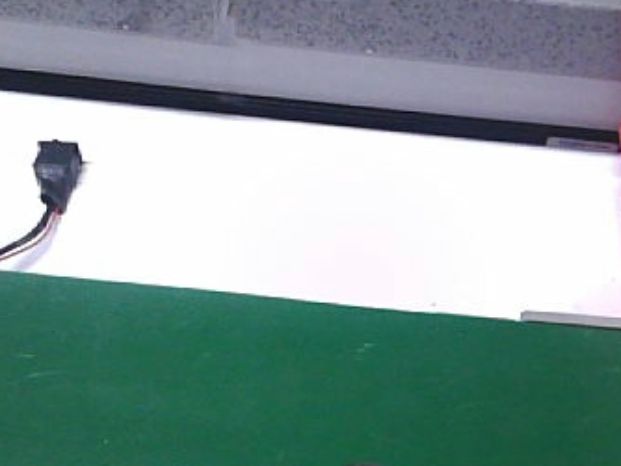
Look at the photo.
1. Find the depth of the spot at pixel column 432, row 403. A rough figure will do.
about 32 cm
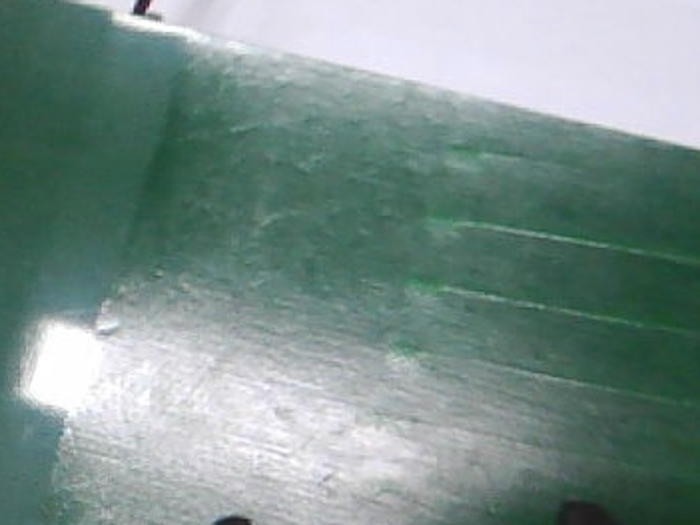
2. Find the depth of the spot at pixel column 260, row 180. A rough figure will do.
about 22 cm
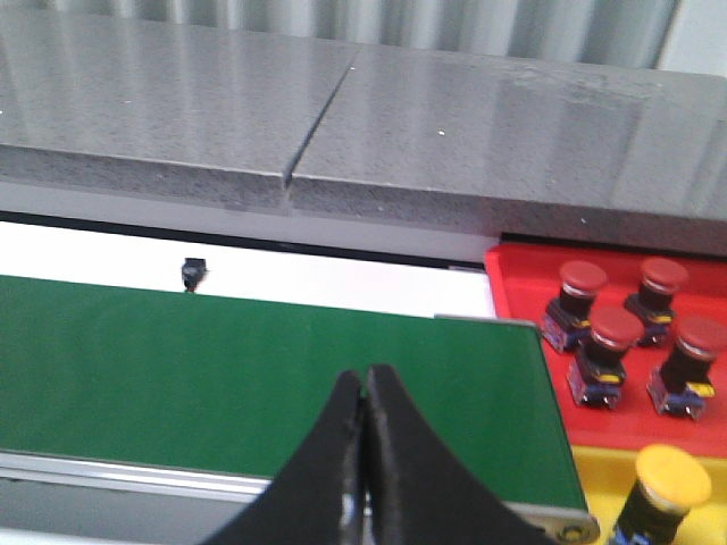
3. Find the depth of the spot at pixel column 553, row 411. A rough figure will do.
about 35 cm
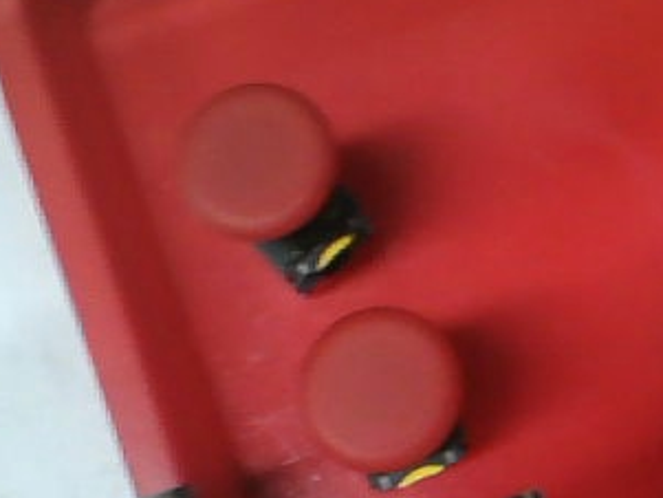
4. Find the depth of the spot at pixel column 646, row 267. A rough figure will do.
about 32 cm
